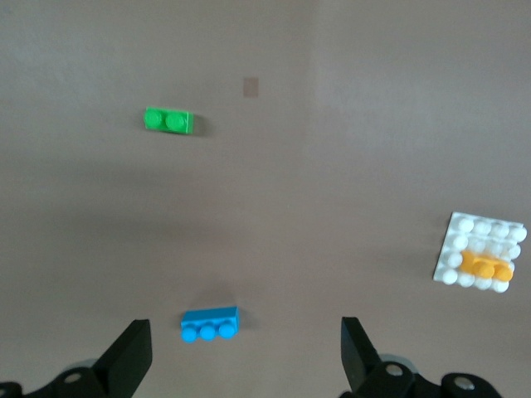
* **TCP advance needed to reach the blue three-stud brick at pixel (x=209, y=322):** 36.7 cm
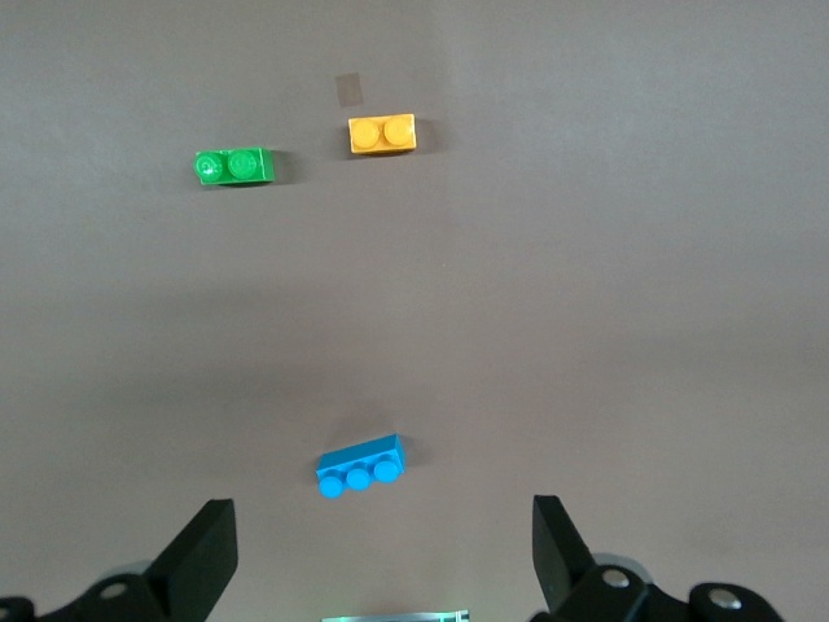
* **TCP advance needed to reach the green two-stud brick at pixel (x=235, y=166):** 32.5 cm
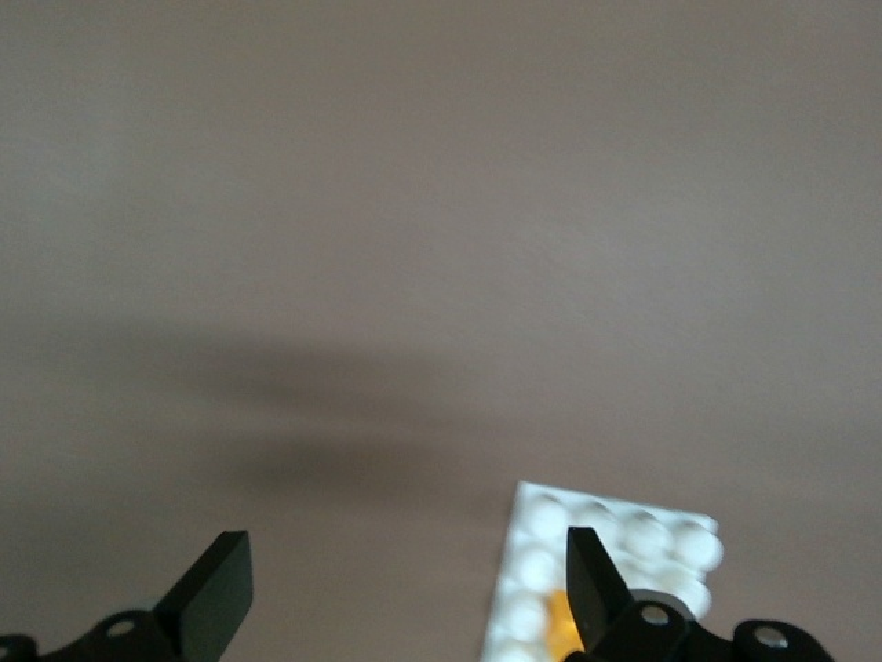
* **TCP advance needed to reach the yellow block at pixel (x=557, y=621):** 15.8 cm
